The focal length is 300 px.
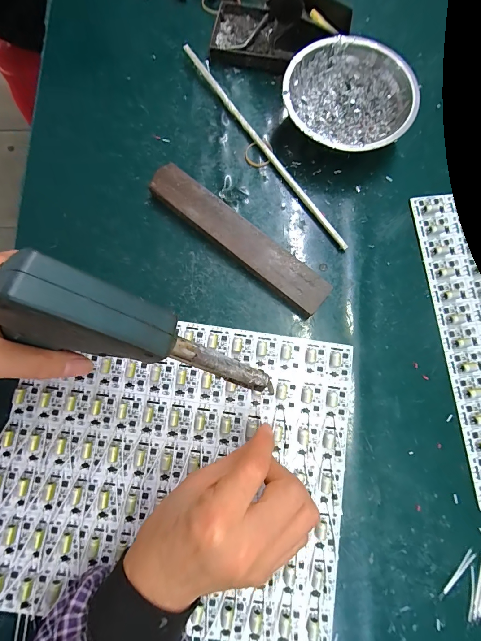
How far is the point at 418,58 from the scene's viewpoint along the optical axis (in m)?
0.325

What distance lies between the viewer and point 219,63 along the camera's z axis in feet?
1.035

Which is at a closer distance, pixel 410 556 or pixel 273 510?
pixel 273 510

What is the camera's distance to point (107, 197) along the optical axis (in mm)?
302

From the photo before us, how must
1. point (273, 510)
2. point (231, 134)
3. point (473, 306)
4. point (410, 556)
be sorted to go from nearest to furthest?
1. point (273, 510)
2. point (410, 556)
3. point (473, 306)
4. point (231, 134)

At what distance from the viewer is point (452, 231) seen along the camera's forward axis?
0.953 feet

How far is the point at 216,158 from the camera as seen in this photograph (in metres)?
0.303

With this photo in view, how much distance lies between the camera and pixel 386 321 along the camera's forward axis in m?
0.279

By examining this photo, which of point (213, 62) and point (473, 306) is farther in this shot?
point (213, 62)

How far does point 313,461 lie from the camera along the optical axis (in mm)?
253

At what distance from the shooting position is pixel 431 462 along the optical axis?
25.7 centimetres

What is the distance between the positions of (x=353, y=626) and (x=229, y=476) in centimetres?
18.1

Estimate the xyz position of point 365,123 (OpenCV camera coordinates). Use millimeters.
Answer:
(129, -204, 307)

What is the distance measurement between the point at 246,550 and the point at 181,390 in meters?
0.130

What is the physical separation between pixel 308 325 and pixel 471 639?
27.7 centimetres

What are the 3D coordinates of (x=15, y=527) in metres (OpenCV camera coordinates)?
(-0.181, 0.166, 0.238)

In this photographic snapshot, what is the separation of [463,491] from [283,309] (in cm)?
21.8

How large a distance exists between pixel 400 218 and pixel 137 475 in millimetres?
343

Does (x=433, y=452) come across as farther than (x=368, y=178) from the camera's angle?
No

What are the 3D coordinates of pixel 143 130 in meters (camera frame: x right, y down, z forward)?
(-0.101, -0.199, 0.310)

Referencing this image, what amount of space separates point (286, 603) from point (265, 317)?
0.232m

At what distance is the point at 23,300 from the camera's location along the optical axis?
12.4cm

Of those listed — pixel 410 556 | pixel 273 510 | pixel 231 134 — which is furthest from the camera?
pixel 231 134
